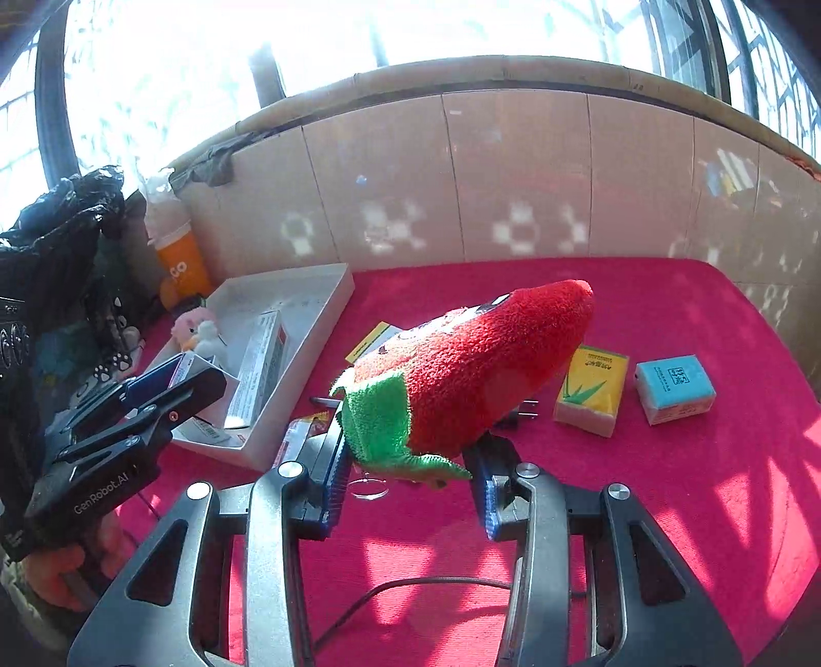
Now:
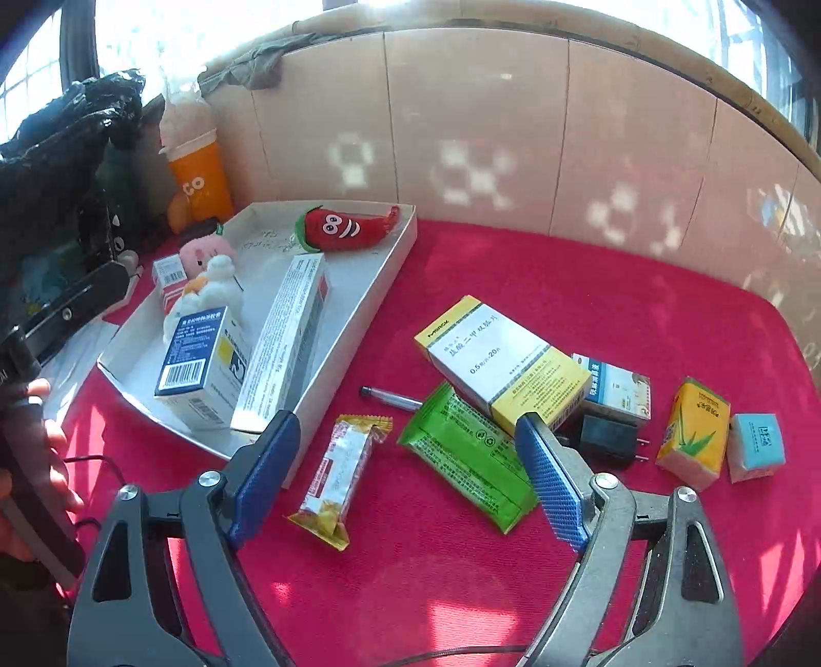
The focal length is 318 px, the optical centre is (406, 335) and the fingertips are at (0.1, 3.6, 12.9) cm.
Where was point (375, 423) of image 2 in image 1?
[317, 416]
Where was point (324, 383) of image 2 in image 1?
[282, 396]
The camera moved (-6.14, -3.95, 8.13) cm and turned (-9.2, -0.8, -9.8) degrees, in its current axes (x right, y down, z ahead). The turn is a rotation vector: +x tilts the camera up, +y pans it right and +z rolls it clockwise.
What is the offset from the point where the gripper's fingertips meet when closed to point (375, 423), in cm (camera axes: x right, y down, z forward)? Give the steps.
In image 1: (317, 416)
Lens distortion: small
Corrected for the turn = (317, 416) rotated by (9.2, 0.8, 9.8) degrees = (316, 348)
Disparity in y = 348 - 423 = -75 px
Pixels from centre = 348 - 335 = 13 px
Depth = (focal length * move down - pixels from centre * move ahead) / disparity = (318 * (-3.95) - 13 * 8.13) / (-75) = (-1256.1 - 105.69) / (-75) = -1361.79 / (-75) = 18.2 cm
Right of the camera = (x - centre x) * depth / focal length = (375 - 406) * 18.2 / 318 = -1.8 cm
Down from the camera = (y - centre y) * depth / focal length = (423 - 335) * 18.2 / 318 = 5.0 cm
From the fingertips = (right, down, depth) - fingertips = (-1.8, 5.0, 18.2) - (0.1, 3.6, 12.9) = (-1.9, 1.4, 5.3) cm
Is that point where the fingertips would close? no
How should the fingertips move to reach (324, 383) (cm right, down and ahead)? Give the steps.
In image 1: (282, 396)
Lens distortion: small
Corrected for the turn = (282, 396) rotated by (9.2, 0.8, 9.8) degrees = (284, 323)
Disparity in y = 323 - 383 = -60 px
Pixels from centre = 323 - 335 = -12 px
Depth = (focal length * move down - pixels from centre * move ahead) / disparity = (318 * (-3.95) - (-12) * 8.13) / (-60) = (-1256.1 - (-97.56)) / (-60) = -1158.54 / (-60) = 19.3 cm
Right of the camera ~ -5.1 cm
Down from the camera ~ 3.0 cm
From the fingertips = (right, down, depth) - fingertips = (-5.1, 3.0, 19.3) - (0.1, 3.6, 12.9) = (-5.2, -0.6, 6.4) cm
Is that point where the fingertips would close? no
